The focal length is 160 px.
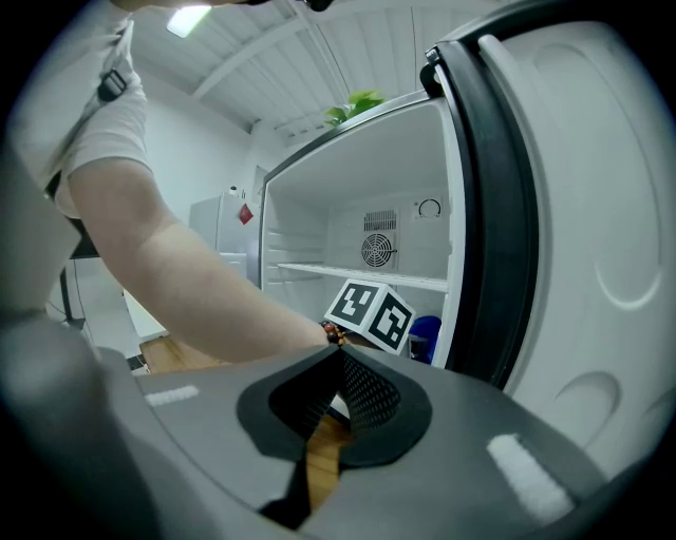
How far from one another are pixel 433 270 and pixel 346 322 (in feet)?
0.75

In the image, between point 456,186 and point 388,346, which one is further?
point 388,346

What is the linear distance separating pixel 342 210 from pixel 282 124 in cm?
261.7

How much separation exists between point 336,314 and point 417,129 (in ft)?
0.81

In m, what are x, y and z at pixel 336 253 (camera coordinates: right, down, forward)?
(-0.012, -0.038, 0.477)

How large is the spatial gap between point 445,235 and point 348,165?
0.754 ft

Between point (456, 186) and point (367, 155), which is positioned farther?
point (367, 155)

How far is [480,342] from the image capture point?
0.209ft

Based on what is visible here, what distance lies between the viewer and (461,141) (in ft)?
0.24

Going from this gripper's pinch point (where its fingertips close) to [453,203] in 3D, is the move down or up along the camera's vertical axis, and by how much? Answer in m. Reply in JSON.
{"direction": "up", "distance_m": 0.108}

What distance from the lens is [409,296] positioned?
1.129 ft

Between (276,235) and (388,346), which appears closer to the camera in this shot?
(388,346)

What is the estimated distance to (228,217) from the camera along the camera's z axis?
3.927 ft

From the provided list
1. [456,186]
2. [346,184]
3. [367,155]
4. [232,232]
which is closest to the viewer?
[456,186]

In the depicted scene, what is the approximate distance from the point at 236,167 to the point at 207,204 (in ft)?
2.74

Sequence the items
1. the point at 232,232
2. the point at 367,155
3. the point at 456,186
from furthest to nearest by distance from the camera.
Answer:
the point at 232,232, the point at 367,155, the point at 456,186

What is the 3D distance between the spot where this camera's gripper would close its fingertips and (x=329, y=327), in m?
0.08

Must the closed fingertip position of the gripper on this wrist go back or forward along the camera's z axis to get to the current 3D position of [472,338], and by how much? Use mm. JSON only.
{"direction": "back", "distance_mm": 37}

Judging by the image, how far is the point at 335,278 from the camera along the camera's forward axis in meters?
0.49

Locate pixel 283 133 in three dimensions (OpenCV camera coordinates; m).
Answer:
(-0.931, -2.178, 2.086)

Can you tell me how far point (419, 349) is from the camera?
0.24 meters

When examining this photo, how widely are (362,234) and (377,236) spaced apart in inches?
1.92

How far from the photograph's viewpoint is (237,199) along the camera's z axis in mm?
1248

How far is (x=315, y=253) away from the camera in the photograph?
1.536 ft

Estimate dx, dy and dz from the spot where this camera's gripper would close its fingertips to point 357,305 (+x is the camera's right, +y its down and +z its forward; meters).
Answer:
(0.027, -0.008, 0.076)

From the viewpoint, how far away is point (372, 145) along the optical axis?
192mm

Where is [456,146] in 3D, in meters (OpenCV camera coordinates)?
(0.103, -0.107, 0.102)
